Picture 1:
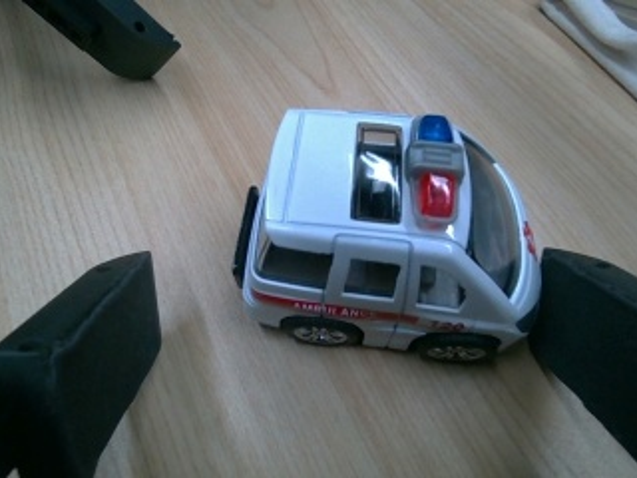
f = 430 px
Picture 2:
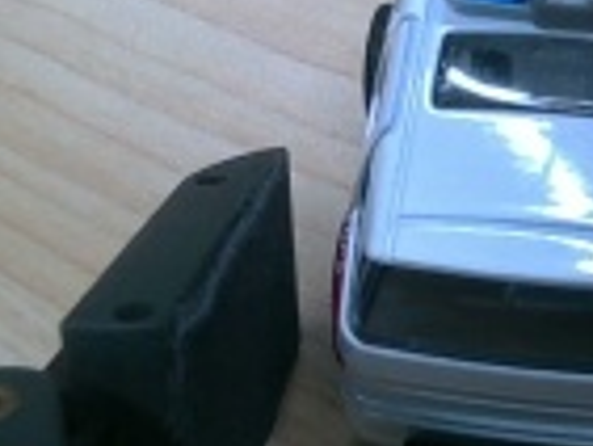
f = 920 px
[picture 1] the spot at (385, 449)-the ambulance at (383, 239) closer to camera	ambulance at (383, 239)
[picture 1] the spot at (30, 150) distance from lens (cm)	12.4
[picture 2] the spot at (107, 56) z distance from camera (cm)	13.2
